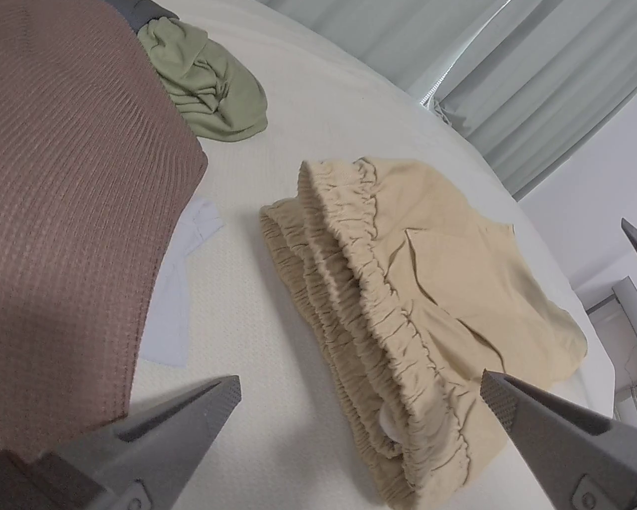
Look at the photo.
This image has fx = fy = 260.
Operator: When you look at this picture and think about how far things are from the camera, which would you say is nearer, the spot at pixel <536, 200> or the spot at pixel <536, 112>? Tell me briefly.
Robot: The spot at pixel <536, 112> is in front.
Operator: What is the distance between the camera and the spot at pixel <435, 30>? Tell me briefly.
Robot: Close to 83.1 cm.
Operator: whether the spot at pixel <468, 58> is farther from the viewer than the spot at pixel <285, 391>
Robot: Yep
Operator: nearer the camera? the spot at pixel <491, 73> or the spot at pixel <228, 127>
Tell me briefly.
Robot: It's the spot at pixel <228, 127>.
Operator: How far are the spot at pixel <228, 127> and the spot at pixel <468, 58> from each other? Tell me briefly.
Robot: Roughly 139.1 cm.
